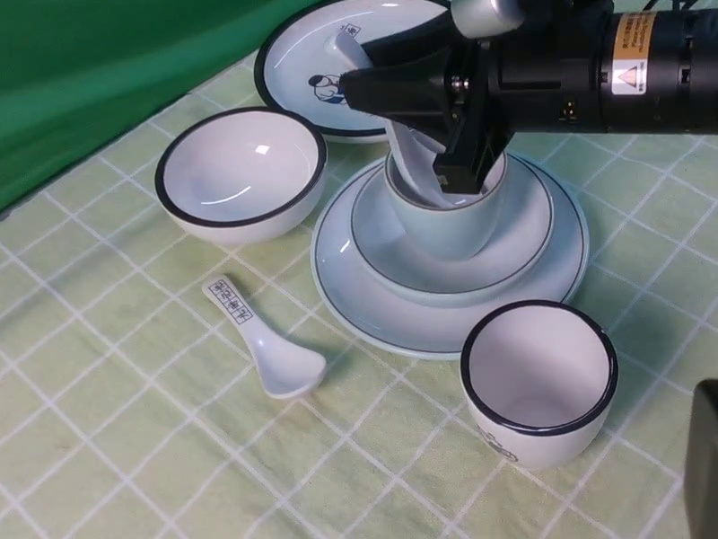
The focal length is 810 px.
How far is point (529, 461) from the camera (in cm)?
40.8
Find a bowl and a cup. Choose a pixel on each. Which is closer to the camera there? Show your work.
Bowl: at (240, 176), depth ≈ 57.3 cm
Cup: at (538, 356), depth ≈ 44.1 cm
Comparison: 44.1 < 57.3
Closer: cup
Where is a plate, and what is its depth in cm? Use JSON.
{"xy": [299, 70], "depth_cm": 67.4}
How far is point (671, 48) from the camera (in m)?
0.35
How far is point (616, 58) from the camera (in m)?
0.36
